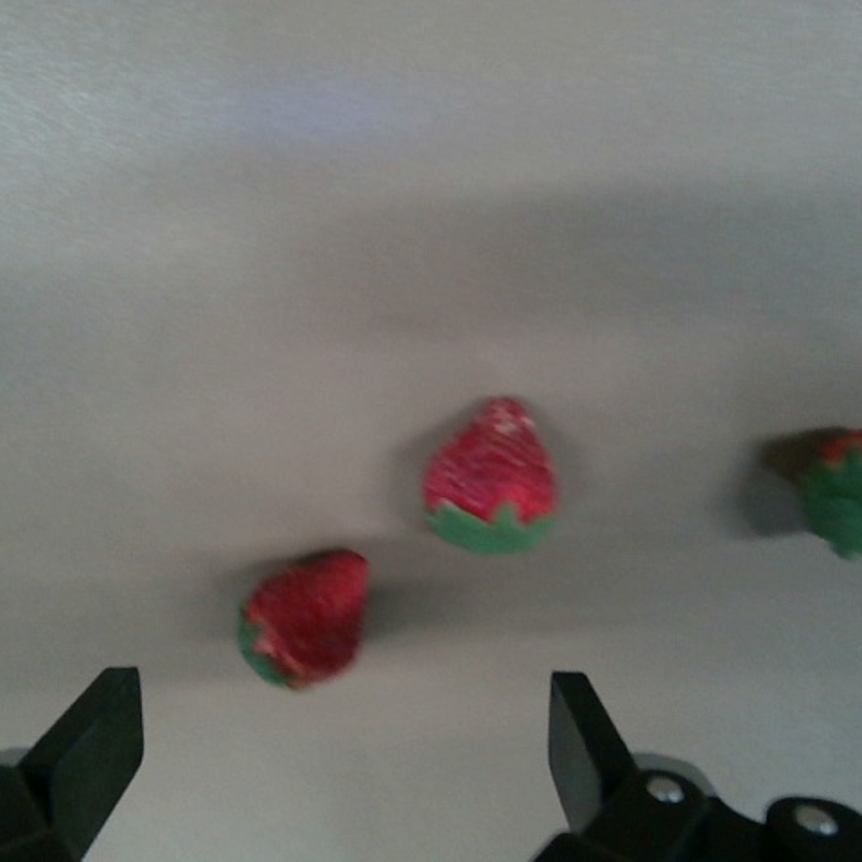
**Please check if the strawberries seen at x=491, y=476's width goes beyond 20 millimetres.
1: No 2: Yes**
2: Yes

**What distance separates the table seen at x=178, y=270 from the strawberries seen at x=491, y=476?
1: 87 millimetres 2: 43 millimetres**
1: 87 millimetres

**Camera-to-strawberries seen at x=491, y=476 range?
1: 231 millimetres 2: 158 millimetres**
2: 158 millimetres

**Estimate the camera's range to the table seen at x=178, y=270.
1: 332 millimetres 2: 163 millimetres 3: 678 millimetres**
2: 163 millimetres

